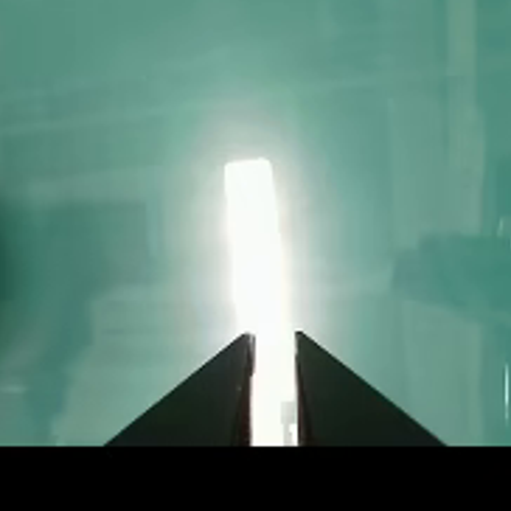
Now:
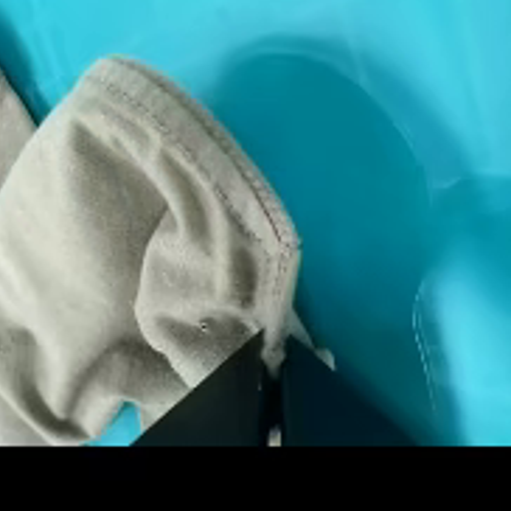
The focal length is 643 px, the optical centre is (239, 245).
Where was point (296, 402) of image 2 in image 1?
on the gripper
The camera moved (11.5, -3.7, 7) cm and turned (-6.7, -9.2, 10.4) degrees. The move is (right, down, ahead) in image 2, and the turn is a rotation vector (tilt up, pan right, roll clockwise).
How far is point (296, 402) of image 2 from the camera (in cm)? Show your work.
In image 1: it moves with the camera, so can't triangulate
Depth ≈ 12.2 cm
